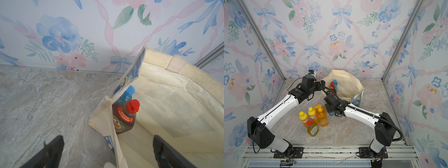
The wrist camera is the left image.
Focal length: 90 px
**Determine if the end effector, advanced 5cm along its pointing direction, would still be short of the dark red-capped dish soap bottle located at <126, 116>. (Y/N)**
Y

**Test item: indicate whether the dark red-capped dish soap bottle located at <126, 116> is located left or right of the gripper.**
Right

